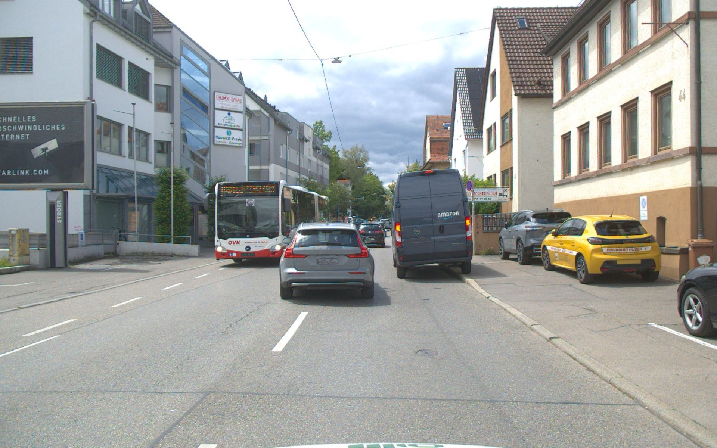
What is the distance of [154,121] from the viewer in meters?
34.0

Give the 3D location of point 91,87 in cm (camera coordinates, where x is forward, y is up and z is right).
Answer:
(2753, 578, -1245)

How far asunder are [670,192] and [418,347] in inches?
387

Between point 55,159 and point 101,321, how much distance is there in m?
12.7

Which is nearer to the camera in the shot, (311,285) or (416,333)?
(416,333)

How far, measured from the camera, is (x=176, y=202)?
28180 mm

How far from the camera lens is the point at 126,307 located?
11414 mm

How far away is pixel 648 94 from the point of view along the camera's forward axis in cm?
1563

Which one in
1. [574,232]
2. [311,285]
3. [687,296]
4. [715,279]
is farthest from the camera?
[574,232]

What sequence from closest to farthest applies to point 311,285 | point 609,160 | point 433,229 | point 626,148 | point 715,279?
point 715,279 → point 311,285 → point 433,229 → point 626,148 → point 609,160

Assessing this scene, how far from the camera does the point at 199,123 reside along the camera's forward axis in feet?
138

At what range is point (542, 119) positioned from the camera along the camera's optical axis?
29.3 meters

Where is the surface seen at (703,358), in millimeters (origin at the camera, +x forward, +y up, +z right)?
(6570, -1435, 3697)

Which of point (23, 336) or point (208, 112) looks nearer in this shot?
point (23, 336)

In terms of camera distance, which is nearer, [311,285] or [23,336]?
[23,336]

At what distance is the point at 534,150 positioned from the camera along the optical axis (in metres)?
29.3

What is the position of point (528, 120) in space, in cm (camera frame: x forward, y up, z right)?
(2934, 466, 802)

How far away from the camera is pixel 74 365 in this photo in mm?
6389

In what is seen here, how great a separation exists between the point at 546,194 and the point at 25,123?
2226cm

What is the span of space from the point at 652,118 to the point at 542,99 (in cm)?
1441

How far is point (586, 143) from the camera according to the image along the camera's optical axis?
2041 cm

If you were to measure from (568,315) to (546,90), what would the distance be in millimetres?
21331

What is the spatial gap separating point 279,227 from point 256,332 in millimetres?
13489
